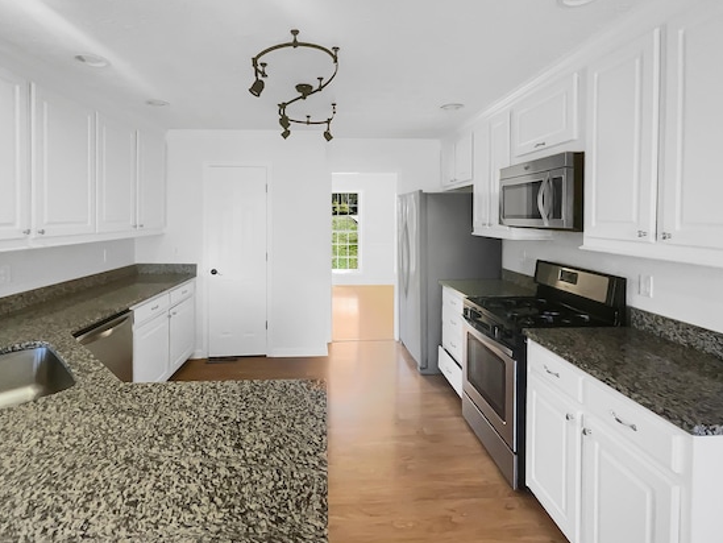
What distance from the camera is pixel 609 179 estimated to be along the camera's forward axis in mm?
2402

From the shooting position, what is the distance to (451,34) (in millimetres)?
2594

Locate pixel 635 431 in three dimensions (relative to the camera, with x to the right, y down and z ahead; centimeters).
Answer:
(88, 52, 167)

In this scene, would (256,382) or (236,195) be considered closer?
(256,382)

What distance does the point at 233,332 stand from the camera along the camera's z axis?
5.47 metres

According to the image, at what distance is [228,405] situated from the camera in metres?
1.44

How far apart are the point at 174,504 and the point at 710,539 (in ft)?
4.80

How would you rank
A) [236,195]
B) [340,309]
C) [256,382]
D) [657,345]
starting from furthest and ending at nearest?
[340,309] → [236,195] → [657,345] → [256,382]

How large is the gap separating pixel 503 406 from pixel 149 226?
361 centimetres

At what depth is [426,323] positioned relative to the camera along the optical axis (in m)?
4.87

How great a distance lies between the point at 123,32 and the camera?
8.25 ft

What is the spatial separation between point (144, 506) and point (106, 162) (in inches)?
140

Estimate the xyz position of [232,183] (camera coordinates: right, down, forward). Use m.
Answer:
(-1.35, -0.92, 5.40)

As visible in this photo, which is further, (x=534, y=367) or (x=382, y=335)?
(x=382, y=335)

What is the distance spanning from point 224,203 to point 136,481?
15.3 ft

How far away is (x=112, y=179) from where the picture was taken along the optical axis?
397cm

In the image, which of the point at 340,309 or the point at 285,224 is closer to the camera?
the point at 285,224

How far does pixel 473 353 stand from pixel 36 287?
117 inches

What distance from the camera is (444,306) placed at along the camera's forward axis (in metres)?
4.66

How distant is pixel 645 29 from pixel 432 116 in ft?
7.87

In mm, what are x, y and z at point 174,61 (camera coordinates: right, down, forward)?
(-1080, -1210, 2986)

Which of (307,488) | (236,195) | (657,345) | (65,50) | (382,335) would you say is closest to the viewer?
(307,488)

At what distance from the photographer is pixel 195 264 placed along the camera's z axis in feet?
17.7
